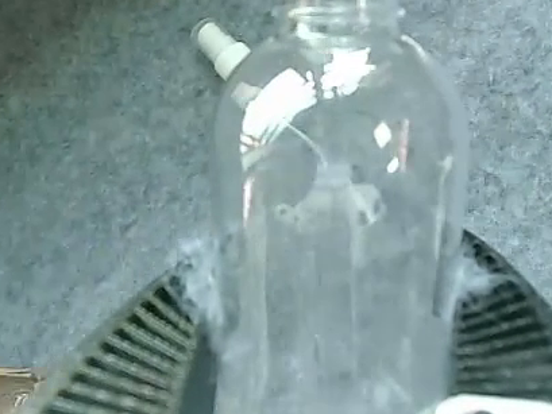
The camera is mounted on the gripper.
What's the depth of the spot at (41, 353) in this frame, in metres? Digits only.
0.346
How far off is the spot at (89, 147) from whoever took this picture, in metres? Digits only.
0.359
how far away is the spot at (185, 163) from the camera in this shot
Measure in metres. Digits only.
0.348
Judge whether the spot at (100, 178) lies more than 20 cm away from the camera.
Yep
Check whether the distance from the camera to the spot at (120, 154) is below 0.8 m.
Yep
